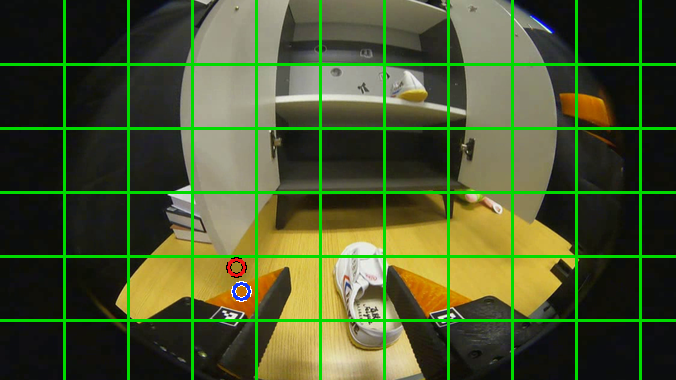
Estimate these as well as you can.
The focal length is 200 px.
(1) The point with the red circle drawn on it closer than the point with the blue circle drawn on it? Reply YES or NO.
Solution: NO
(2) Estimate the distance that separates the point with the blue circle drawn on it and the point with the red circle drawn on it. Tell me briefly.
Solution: About 274mm, straight-line.
